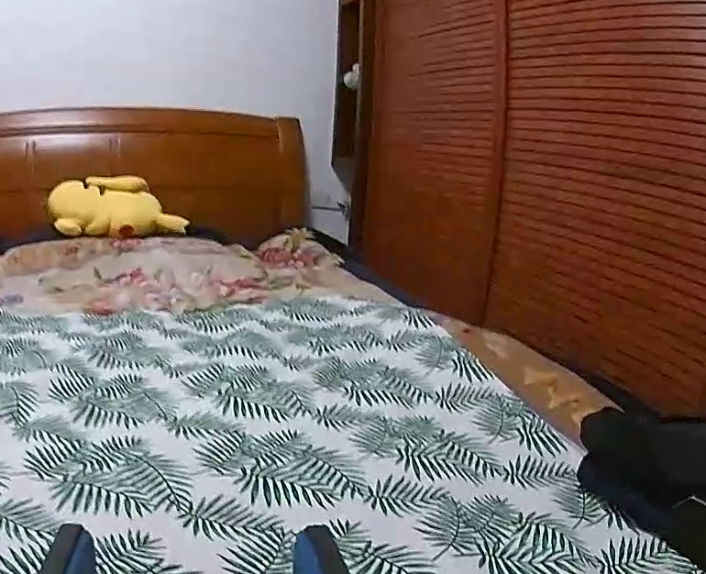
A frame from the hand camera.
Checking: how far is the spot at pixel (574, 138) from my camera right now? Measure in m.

1.118m

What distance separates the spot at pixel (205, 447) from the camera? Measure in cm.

64.9cm

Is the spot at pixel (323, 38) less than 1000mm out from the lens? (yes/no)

no

